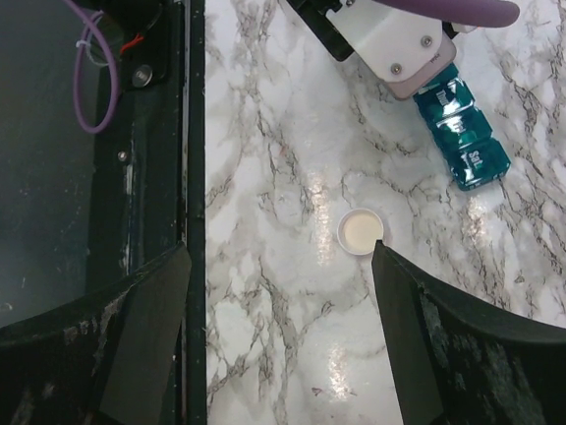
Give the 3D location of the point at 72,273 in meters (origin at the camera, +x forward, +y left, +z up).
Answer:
(0.456, 0.246, -0.072)

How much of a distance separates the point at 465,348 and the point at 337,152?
299 millimetres

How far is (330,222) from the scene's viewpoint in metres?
0.35

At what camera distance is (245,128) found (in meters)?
0.40

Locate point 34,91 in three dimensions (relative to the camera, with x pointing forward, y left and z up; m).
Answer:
(0.557, 0.356, 0.173)

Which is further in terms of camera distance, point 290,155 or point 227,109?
point 227,109

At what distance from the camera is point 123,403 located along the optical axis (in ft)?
0.31

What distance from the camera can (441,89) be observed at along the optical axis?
1.003 feet

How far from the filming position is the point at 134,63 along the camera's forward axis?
0.48 m

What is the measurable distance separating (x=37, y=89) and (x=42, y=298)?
29.9 centimetres

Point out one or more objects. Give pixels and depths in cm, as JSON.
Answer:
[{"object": "white cap", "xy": [360, 231], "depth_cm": 33.5}]

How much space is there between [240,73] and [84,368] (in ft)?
1.27

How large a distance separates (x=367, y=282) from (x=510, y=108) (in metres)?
0.18

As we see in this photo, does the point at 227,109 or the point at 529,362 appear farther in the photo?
the point at 227,109

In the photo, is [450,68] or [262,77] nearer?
[450,68]

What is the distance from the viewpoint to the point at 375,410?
11.89 inches

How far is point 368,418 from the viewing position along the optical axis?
0.30 metres

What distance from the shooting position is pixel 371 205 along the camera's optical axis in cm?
33.5
